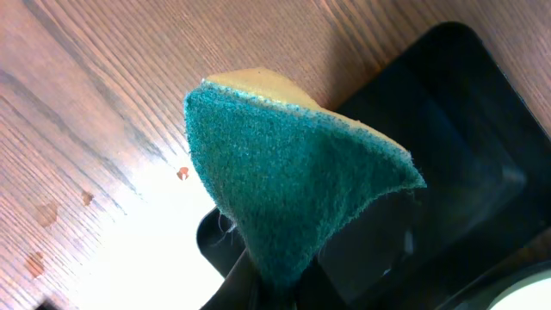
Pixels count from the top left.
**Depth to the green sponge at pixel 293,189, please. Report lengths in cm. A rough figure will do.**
approximately 7 cm

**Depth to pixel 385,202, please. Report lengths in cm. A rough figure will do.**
approximately 26 cm

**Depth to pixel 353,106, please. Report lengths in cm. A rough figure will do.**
approximately 25 cm

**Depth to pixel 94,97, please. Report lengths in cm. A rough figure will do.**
approximately 25 cm

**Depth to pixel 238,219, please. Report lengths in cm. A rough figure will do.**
approximately 7 cm

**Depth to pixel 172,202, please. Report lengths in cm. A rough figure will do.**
approximately 27 cm

